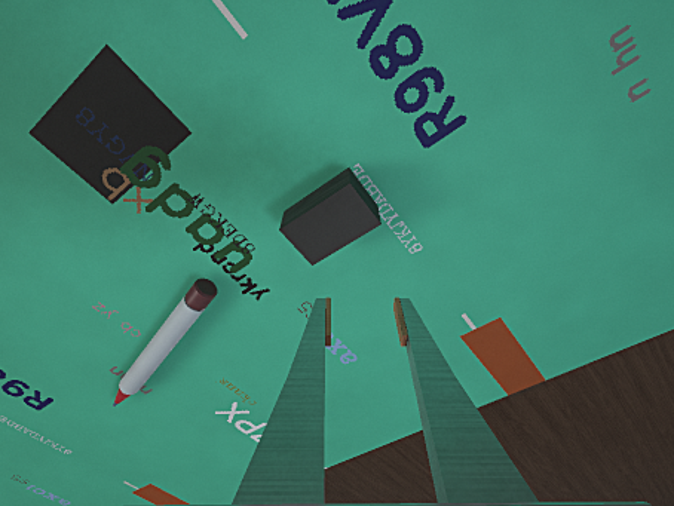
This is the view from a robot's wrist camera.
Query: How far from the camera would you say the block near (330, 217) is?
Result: Roughly 164 mm.
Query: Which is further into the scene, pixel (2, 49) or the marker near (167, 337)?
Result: The marker near (167, 337).
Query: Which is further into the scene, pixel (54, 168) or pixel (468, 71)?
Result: Pixel (54, 168).
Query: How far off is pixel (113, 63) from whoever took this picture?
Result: Roughly 147 mm.
